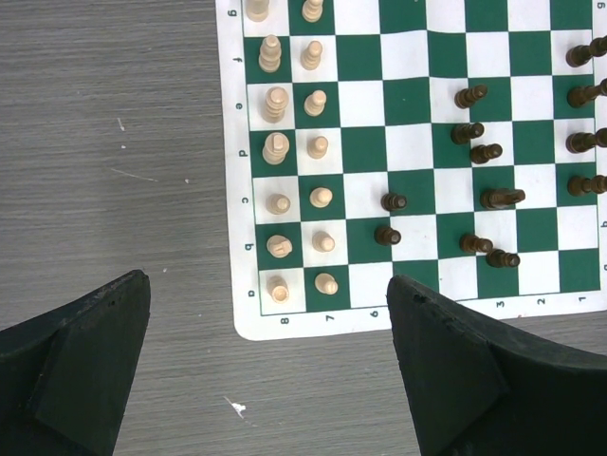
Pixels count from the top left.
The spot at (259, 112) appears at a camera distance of 325 millimetres.
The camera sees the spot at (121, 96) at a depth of 309 millimetres.
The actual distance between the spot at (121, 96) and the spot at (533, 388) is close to 326 millimetres.
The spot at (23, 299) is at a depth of 304 millimetres.
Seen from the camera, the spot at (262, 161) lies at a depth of 327 millimetres.
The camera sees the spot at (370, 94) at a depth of 337 millimetres.
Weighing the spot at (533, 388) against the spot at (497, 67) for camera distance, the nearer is the spot at (533, 388).
